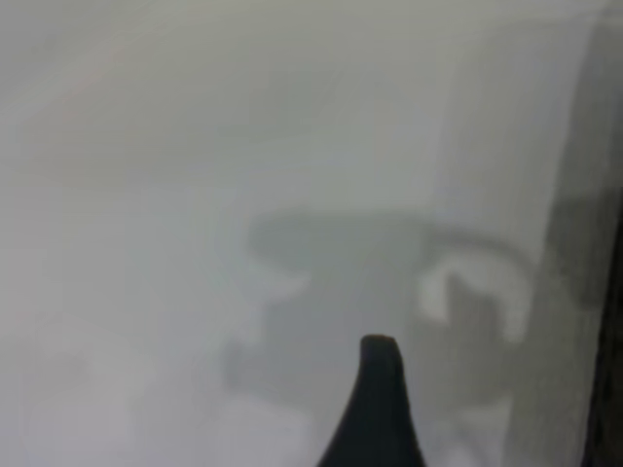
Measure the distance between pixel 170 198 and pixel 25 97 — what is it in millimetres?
106

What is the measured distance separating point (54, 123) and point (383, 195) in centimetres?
19.5

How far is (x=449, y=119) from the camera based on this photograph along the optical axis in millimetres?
334

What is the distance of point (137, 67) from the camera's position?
0.349 m

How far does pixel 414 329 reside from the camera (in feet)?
1.062

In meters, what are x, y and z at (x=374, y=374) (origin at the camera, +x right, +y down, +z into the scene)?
(0.010, 0.024, 0.107)

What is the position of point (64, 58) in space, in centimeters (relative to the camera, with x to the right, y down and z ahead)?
(-14.8, -10.7, 35.3)

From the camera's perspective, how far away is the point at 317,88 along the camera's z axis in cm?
34.2

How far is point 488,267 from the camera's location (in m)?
0.325

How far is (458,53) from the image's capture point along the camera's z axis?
33.9cm

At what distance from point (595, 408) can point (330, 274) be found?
0.155 m

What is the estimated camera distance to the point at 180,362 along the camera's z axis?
33.0 cm

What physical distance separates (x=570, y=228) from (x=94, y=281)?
10.39 inches

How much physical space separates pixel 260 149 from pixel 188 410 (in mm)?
150

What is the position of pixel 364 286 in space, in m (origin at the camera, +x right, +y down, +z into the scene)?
(0.026, 0.025, 0.328)

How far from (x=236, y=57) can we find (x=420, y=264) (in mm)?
159

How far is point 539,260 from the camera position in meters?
0.323

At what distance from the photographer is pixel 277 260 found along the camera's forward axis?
13.09 inches
